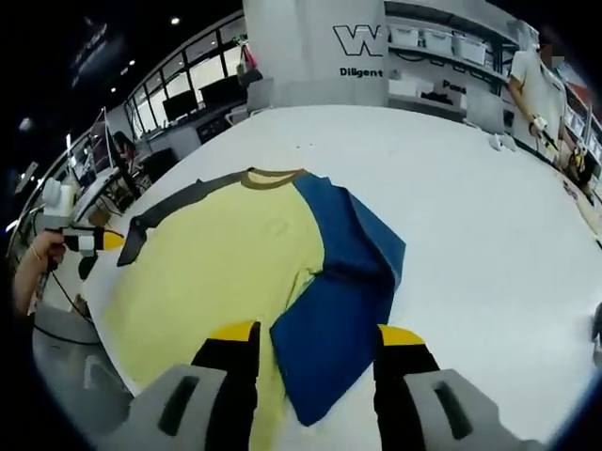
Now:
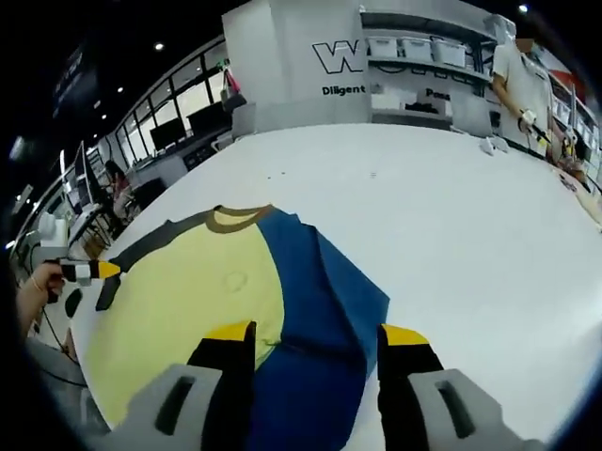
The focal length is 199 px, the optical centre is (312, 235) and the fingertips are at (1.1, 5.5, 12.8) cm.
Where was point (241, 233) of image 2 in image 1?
[278, 190]
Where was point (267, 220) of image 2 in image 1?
[302, 180]
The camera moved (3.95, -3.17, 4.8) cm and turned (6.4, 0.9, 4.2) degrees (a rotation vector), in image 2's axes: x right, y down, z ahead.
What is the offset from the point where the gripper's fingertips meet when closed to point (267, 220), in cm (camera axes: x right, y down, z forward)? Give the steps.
In image 1: (302, 180)
Lens distortion: small
Corrected for the turn = (302, 180) rotated by (-6.4, -0.9, -4.2) degrees = (296, 204)
Shift in x = 296 − 267 = 29 px
Pixels from centre = 296 − 312 = -16 px
Depth = (focal length × move right − pixels from centre × move ahead) / shift = (199 × 3.95 − (-16) × 4.8) / 29 = (786.05 − (-76.8)) / 29 = 862.85 / 29 = 29.8 cm
Right of the camera ≈ -6.9 cm
Down from the camera ≈ -2.3 cm
Offset = (right, down, depth) − fingertips = (-6.9, -2.3, 29.8) − (1.1, 5.5, 12.8) = (-8.0, -7.8, 17.0) cm
Between the fingers? no
